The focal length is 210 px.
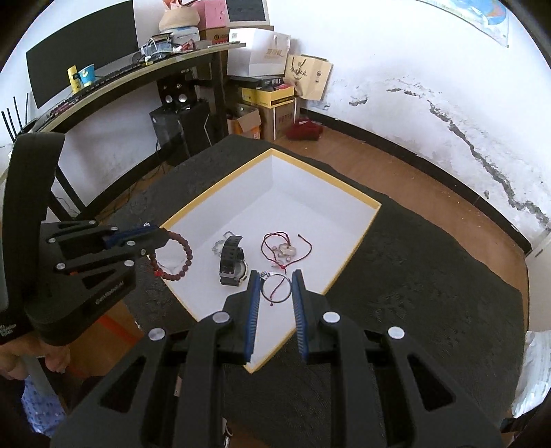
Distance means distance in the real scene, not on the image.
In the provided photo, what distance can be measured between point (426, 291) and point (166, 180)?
0.69m

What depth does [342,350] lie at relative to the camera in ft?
0.20

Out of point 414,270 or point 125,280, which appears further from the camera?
point 414,270

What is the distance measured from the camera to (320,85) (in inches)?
50.60

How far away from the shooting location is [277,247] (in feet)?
1.30

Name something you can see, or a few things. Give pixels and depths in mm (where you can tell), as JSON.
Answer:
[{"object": "ring", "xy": [277, 288]}, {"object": "watch", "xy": [232, 262], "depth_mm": 311}, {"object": "dark worktop", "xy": [430, 276], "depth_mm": 350}, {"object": "bracelet", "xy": [174, 257]}, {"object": "red cord necklace", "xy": [286, 250]}, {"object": "box", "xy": [358, 234]}]

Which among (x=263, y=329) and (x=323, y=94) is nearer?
(x=263, y=329)

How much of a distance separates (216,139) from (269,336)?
1.18 meters

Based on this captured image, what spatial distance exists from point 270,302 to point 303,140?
1387 millimetres

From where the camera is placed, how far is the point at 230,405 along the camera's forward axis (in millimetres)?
225

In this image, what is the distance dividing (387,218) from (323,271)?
0.703ft

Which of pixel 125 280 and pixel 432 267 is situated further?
pixel 432 267

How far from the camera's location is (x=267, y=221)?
0.43 meters

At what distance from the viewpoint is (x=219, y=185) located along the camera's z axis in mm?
352

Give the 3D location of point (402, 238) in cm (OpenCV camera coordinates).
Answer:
(27.8, 2.9, 40.8)

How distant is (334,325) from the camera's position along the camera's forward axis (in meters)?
0.07

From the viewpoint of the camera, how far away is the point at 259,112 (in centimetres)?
126.7

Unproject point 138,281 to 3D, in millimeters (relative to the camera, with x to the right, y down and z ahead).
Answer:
(-274, 110, 344)
